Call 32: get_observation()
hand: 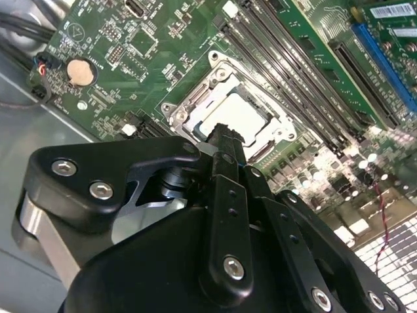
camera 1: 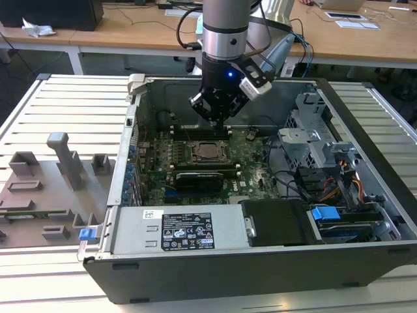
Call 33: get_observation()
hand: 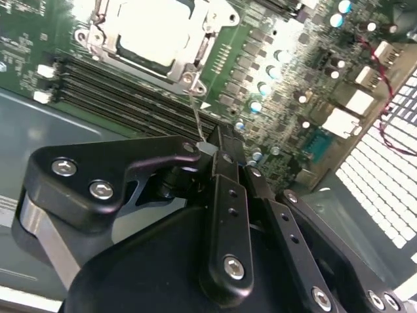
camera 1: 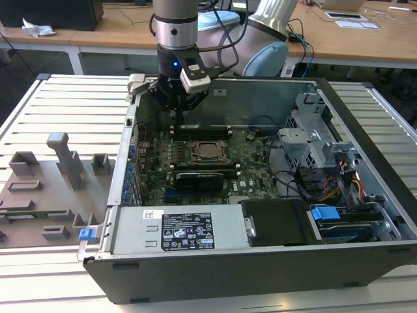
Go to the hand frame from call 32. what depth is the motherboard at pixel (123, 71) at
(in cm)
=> About 20.1 centimeters from the camera.
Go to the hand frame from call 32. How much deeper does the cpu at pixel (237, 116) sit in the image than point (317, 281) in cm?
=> That's about 14.0 centimeters.
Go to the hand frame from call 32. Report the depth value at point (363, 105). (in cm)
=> 18.9 centimeters from the camera.
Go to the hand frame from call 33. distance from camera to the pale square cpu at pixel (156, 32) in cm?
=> Somewhere near 17.8 centimeters.
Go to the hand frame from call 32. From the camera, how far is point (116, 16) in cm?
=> Around 18.3 centimeters.
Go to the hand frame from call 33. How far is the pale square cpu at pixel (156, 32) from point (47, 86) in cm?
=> Around 8.9 centimeters.
